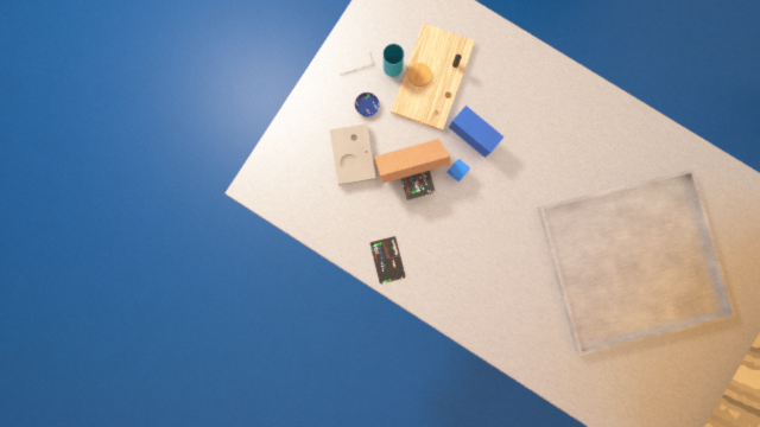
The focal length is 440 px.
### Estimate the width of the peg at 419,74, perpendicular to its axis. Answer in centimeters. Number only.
4.6

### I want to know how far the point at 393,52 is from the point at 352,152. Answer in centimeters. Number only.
21.5

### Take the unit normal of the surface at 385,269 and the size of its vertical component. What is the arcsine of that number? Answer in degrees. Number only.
90

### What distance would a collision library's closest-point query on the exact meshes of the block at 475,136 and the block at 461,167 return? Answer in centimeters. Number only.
4.2

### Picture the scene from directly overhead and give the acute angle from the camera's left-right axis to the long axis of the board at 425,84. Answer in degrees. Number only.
70

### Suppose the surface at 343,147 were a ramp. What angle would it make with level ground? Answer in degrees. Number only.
1

